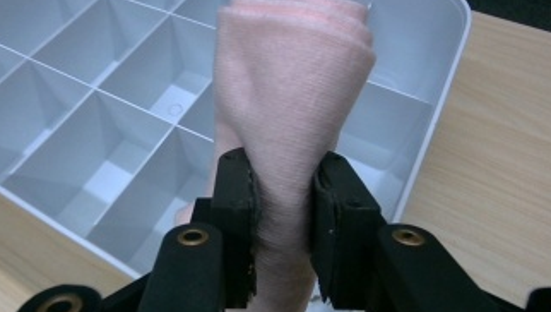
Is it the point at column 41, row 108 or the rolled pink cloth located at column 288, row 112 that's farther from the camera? I'd go with the point at column 41, row 108.
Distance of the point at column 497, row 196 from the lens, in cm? Approximately 25 cm.
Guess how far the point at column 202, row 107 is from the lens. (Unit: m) Depth: 0.23 m.
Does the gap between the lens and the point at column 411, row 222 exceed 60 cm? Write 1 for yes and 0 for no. 0
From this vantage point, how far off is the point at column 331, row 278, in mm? About 78 mm.
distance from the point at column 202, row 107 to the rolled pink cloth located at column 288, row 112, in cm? Roughly 15 cm in a straight line.
